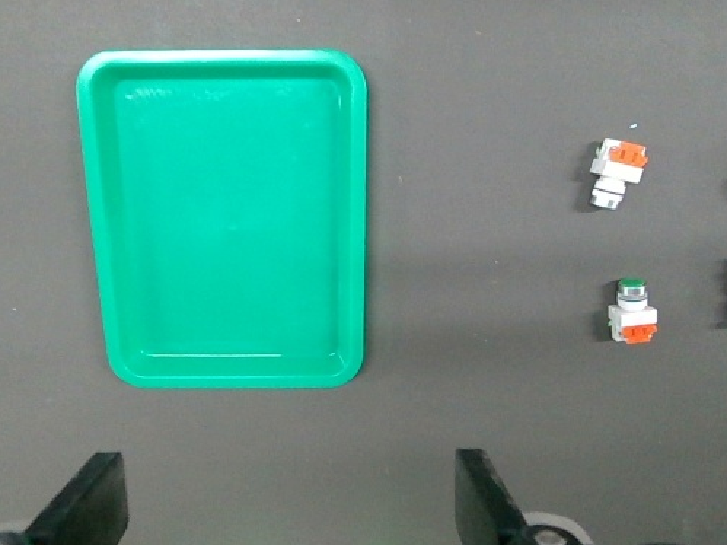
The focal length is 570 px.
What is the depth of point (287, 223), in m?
0.57
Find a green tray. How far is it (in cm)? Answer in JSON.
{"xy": [225, 155], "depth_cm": 55.2}
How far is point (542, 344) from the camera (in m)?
0.61
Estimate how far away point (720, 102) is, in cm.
54.1
